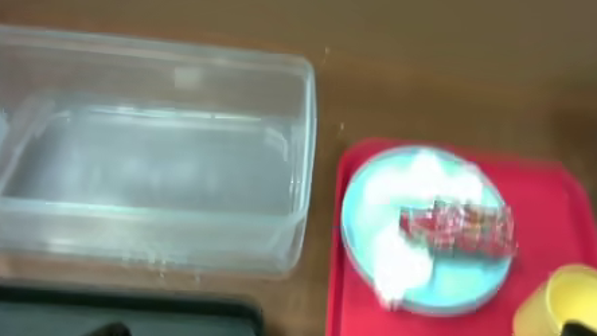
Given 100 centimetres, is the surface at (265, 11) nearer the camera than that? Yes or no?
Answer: Yes.
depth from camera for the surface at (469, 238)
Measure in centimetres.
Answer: 41.4 centimetres.
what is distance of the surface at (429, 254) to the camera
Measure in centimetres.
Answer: It's about 41.4 centimetres away.
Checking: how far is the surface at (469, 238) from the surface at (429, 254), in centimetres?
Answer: I'd say 4.4 centimetres.
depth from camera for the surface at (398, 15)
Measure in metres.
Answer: The depth is 0.549 metres.
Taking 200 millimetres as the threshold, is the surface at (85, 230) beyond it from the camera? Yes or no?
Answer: Yes.
